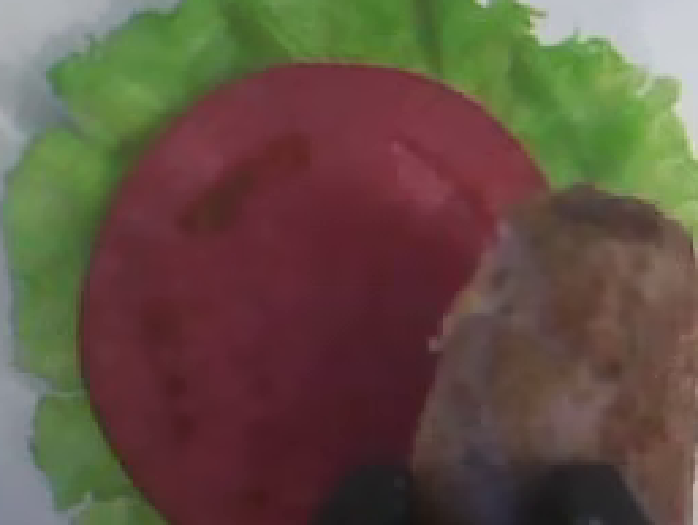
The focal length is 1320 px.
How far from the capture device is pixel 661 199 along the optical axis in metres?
0.224

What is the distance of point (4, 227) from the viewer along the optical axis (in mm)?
214

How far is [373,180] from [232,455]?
4.9cm

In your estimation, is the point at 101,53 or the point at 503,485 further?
the point at 101,53

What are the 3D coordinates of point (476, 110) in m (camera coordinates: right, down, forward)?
(0.021, -0.025, 0.213)

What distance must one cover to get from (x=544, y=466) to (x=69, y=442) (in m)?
0.116

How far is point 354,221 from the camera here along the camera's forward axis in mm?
211

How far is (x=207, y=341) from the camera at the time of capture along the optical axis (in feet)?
0.687

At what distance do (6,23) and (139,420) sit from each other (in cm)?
7.5

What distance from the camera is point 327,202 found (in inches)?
8.29

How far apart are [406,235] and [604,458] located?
9.9 centimetres

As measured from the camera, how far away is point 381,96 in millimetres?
211

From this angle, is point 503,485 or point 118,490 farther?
point 118,490

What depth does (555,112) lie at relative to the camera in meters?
0.222

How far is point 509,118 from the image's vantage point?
22.2 centimetres

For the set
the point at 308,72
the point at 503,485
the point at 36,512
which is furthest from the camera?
the point at 36,512

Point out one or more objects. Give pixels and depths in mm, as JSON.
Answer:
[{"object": "brown patty", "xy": [566, 393], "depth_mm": 115}]

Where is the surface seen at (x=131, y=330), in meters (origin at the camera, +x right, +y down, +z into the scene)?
(-0.033, 0.011, 0.208)
